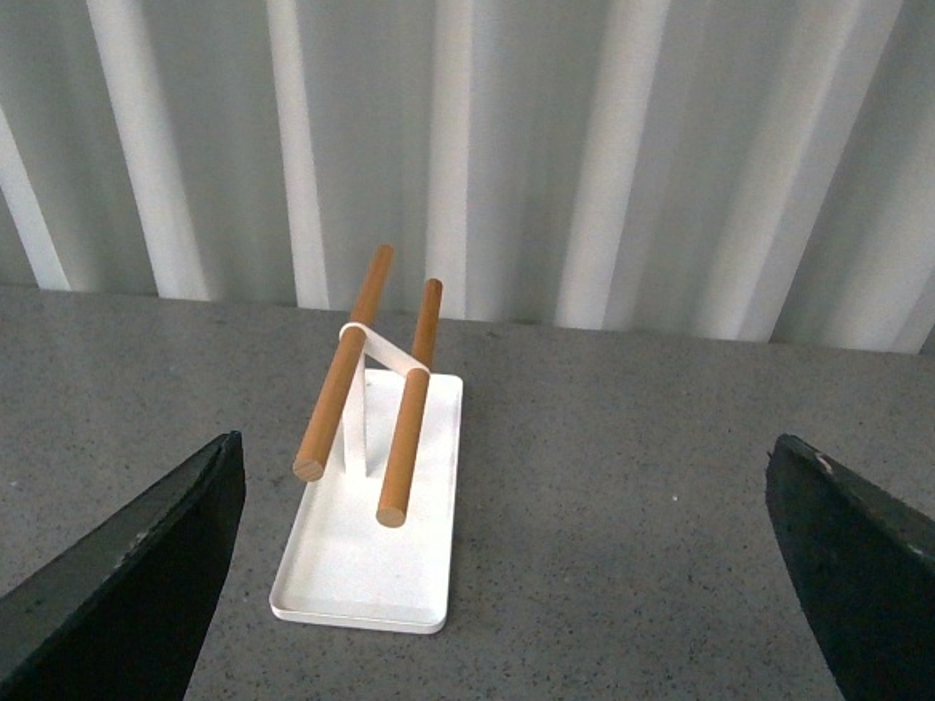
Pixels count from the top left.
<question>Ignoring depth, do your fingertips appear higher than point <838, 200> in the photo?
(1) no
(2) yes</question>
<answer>1</answer>
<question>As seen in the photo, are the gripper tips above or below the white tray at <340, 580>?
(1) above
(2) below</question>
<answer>1</answer>
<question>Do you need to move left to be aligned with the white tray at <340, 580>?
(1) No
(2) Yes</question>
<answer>2</answer>
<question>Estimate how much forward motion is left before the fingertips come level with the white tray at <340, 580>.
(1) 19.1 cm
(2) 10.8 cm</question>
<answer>1</answer>
